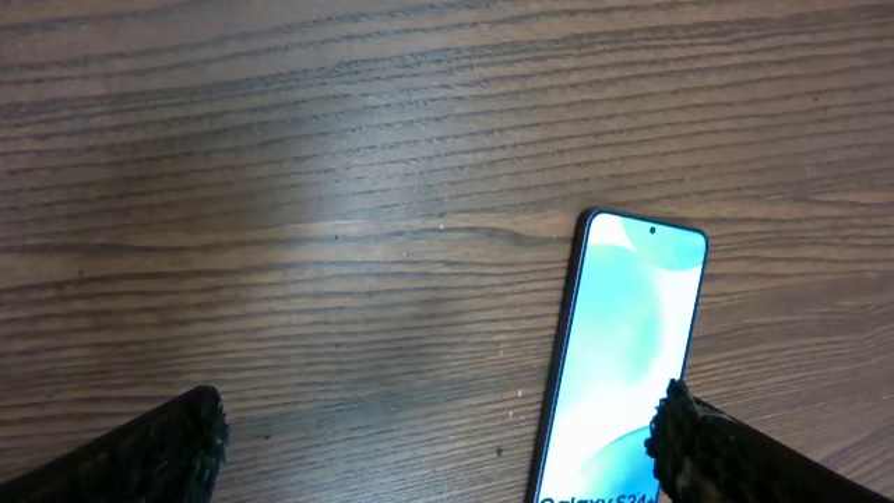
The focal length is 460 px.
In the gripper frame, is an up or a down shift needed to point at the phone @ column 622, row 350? To aim directly at the phone @ column 622, row 350, the end effector must shift, in its own frame, down.
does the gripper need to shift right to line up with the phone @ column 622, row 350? Yes
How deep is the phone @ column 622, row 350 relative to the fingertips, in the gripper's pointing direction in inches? Measured along the approach axis, the fingertips are short of the phone @ column 622, row 350 by 4.2 inches.
